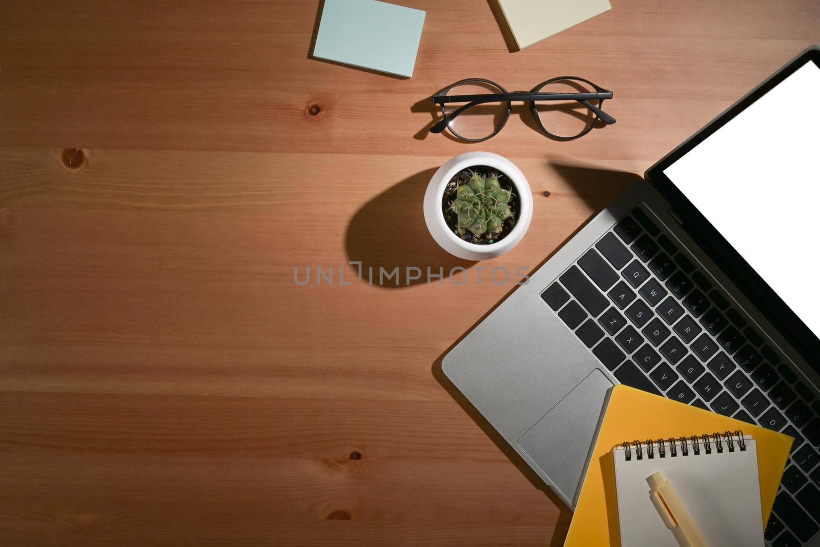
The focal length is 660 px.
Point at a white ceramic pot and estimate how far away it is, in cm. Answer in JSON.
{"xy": [438, 216], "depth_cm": 43.8}
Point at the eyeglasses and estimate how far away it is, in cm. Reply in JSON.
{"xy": [543, 101], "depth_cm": 50.6}
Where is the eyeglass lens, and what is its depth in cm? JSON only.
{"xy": [564, 110], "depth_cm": 51.0}
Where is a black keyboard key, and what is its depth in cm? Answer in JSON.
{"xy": [584, 291], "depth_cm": 48.4}
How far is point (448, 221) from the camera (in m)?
0.452
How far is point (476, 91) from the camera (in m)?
0.509
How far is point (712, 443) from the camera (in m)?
0.480
